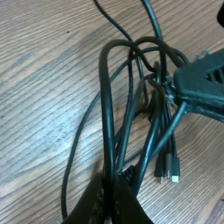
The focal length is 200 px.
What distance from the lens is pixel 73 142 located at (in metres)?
0.24

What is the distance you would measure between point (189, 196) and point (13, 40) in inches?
11.67

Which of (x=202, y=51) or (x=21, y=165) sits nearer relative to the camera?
(x=21, y=165)

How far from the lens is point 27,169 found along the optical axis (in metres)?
0.22

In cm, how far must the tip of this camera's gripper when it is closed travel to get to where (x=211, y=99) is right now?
6.3

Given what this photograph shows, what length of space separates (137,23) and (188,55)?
93 mm

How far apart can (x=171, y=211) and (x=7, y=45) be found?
0.944 feet

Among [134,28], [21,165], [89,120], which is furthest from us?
[134,28]

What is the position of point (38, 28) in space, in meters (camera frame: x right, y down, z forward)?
(-0.098, -0.111, 0.269)

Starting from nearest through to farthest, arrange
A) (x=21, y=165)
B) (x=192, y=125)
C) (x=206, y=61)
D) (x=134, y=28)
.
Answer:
1. (x=206, y=61)
2. (x=21, y=165)
3. (x=192, y=125)
4. (x=134, y=28)

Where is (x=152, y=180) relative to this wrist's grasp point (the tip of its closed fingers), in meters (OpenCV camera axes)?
(0.051, 0.050, 0.151)

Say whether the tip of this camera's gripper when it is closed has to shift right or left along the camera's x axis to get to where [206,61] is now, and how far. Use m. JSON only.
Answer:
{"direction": "right", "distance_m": 0.050}

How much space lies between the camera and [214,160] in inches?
10.70

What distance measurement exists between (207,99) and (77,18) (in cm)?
24.6

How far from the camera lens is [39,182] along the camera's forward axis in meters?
0.22

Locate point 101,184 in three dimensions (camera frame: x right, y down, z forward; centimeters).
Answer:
(-0.4, 2.9, 7.9)

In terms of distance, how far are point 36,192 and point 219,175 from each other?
0.23 metres

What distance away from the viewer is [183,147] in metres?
0.27

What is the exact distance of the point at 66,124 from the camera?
9.54 inches

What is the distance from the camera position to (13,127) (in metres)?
0.23

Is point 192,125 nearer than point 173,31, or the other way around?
point 192,125

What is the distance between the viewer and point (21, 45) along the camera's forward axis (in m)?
0.26

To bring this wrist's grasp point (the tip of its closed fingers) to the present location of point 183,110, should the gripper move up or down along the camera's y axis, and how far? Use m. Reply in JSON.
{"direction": "up", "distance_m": 0.035}

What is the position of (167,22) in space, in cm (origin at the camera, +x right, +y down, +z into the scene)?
(8.8, -14.2, 32.1)

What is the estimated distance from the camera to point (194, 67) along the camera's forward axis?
105 millimetres

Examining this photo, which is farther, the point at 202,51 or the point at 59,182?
the point at 202,51

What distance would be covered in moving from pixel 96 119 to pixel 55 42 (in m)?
0.12
